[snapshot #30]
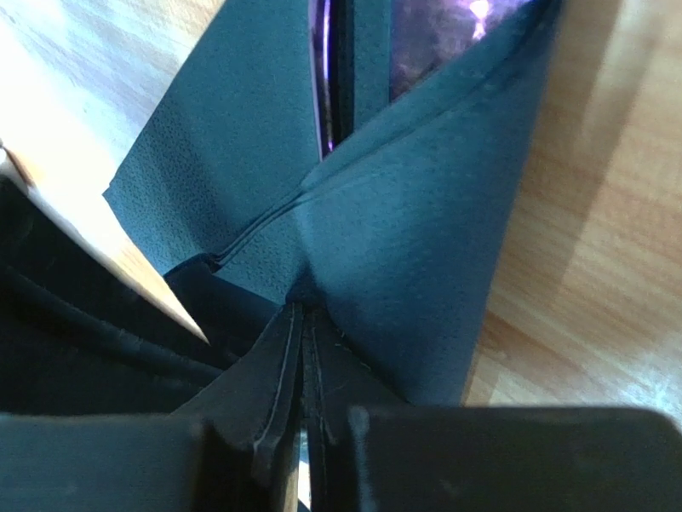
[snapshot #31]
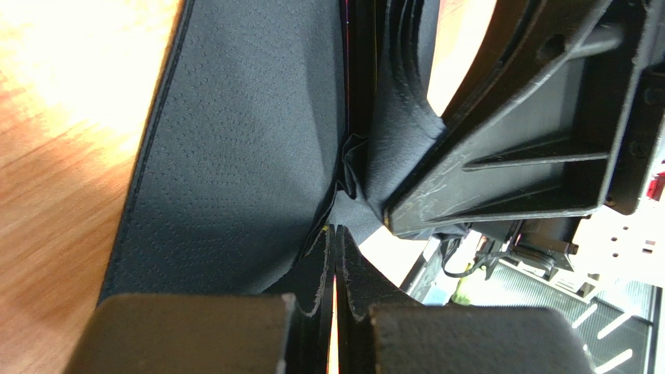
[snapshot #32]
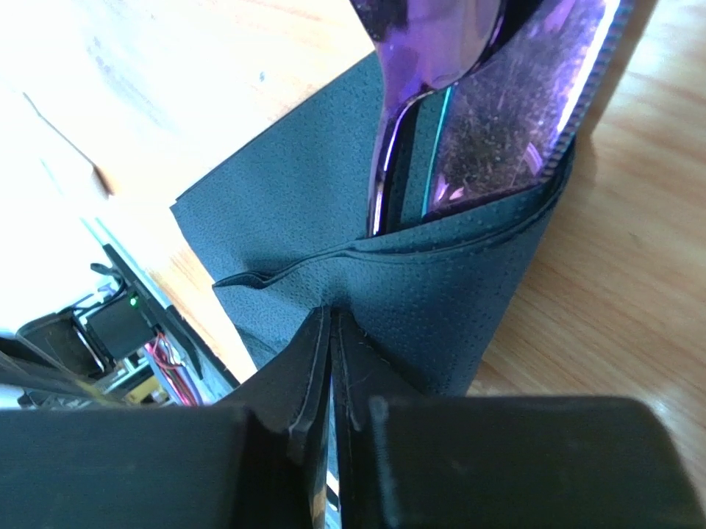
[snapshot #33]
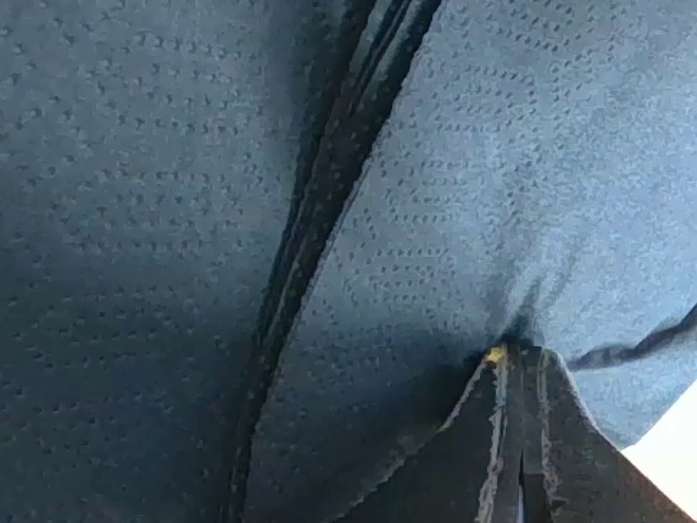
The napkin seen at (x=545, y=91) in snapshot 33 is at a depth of 12 centimeters.
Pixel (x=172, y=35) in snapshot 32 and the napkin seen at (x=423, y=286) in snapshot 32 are 11 centimeters apart.
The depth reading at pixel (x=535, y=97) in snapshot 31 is 11 centimeters.
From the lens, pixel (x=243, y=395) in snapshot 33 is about 11 centimeters away.
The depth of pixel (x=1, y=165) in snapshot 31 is 5 centimeters.
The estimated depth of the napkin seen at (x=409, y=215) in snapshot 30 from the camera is 9 centimeters.
